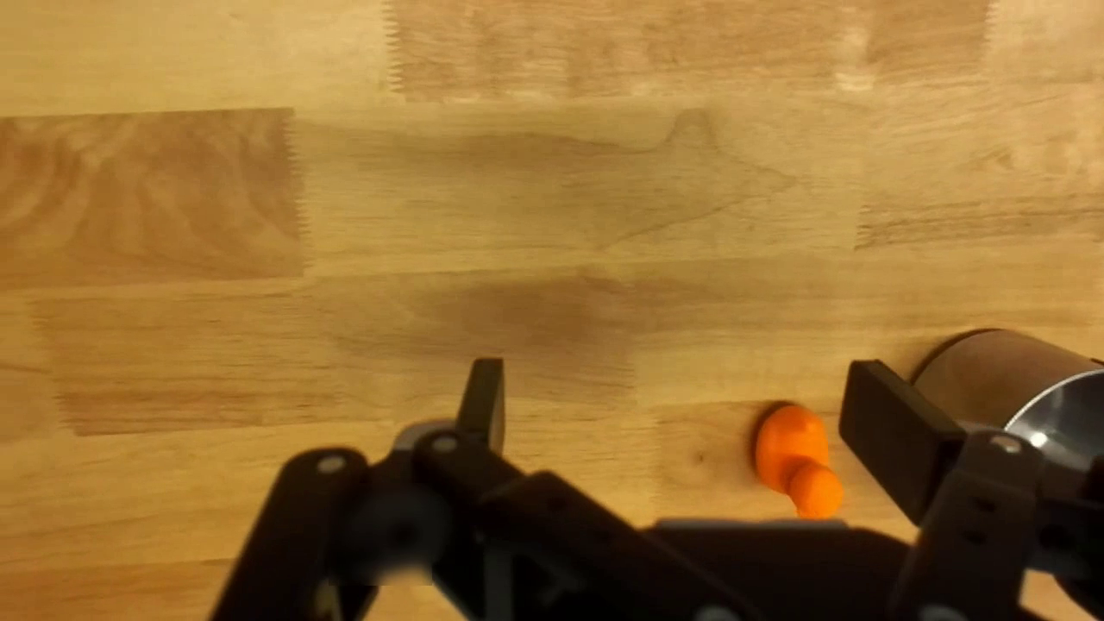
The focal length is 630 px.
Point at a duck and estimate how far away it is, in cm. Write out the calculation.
Location: (789, 444)
Endpoints: (756, 474), (829, 453)
Size in pixels = √((829 - 756)² + (474 - 453)²) = 76 px
True size ≈ 3.8 cm
Depth = focal length × true size / size in pixels = 630 × 3.8 / 76 = 31.5 cm
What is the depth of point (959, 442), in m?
0.12
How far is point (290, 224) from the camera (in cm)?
29.6
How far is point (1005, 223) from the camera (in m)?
0.32
